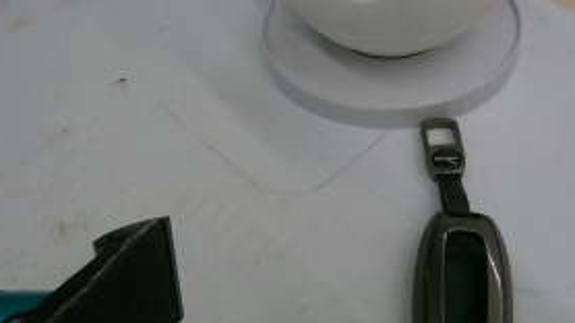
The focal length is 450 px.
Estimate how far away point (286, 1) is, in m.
0.31
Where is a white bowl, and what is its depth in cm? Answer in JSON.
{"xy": [389, 11], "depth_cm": 21.5}
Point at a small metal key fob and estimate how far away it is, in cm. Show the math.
Location: (464, 272)
Opposite edges: (417, 264), (508, 268)
Size in pixels = sqrt((508 - 417)^2 + (268 - 264)^2) = 91 px
True size ≈ 3.8 cm
Distance from the camera = focal length * true size / size in pixels = 450 * 3.8 / 91 = 18.8 cm
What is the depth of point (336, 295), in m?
0.21
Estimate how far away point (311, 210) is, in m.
0.23
